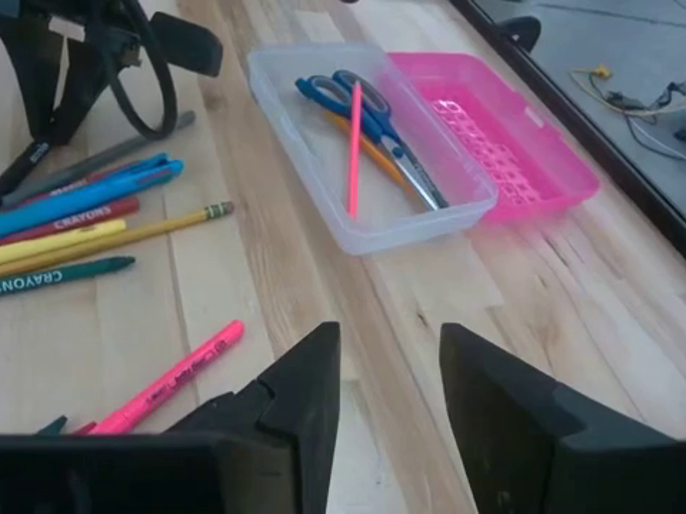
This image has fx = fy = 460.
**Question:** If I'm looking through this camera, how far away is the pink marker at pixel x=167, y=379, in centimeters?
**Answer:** 23.1

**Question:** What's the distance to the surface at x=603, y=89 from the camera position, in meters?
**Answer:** 2.762

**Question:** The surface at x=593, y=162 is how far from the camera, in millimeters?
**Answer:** 497

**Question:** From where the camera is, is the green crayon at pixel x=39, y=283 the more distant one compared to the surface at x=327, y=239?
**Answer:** No

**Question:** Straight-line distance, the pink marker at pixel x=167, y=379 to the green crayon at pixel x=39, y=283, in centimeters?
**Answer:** 9.1

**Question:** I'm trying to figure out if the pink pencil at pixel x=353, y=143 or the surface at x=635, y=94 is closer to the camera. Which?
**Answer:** pink pencil at pixel x=353, y=143

